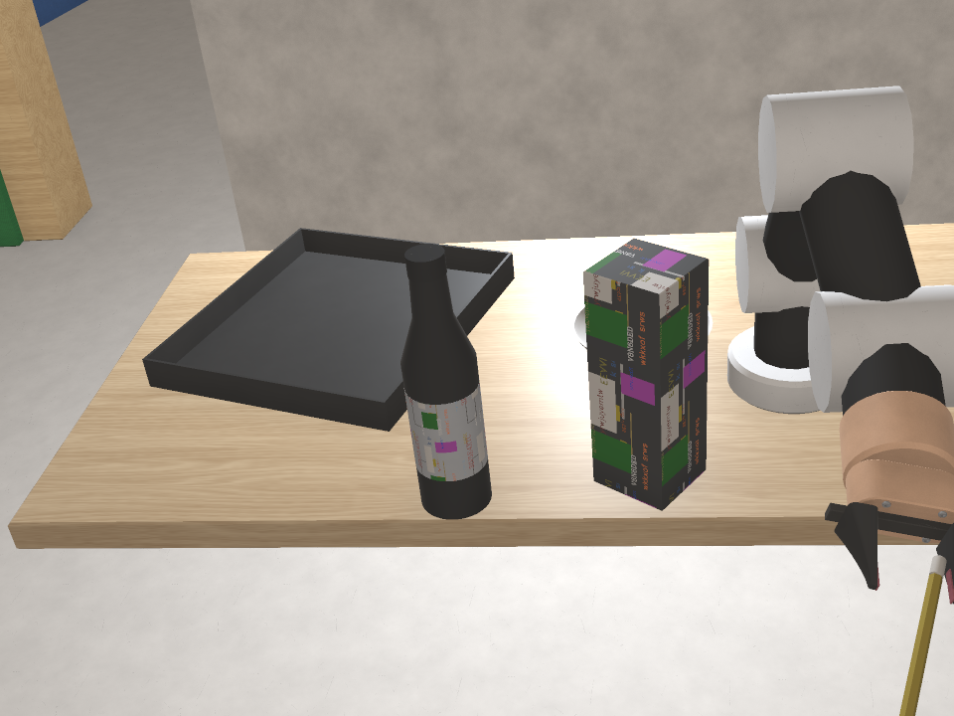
At what distance from the camera does the tray at (320,327) appear? In cm, please. Tell me briefly. -> It's roughly 124.2 cm from the lens.
What depth does the camera see the box at (648,370) at? In cm, please. Tell me briefly. -> The box at (648,370) sits about 87.6 cm away.
How far is it from the box at (648,370) over to the tray at (320,327)? In cm, please. Tell me briefly. -> Close to 47.3 cm.
Is the bottle at (443,395) nearer to the point the photo was taken from than the surface at (926,460)? Reply YES or NO. -> NO.
Hey, which is nearer the camera, the surface at (352,537) or the surface at (874,242)? Tell me briefly. -> The surface at (874,242) is the nearer one.
Depth reading at the surface at (789,377)? In cm, please. Tell me briefly. -> The depth is 102.3 cm.
What depth would a depth sensor at the camera report for the surface at (688,365)? In cm, please. Tell me briefly. -> Roughly 89.9 cm from the viewpoint.
